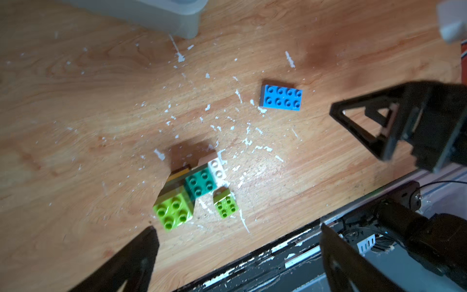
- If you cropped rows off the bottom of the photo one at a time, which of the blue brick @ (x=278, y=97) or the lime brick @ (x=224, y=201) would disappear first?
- the lime brick
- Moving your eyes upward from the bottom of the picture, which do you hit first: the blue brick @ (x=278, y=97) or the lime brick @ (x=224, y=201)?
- the lime brick
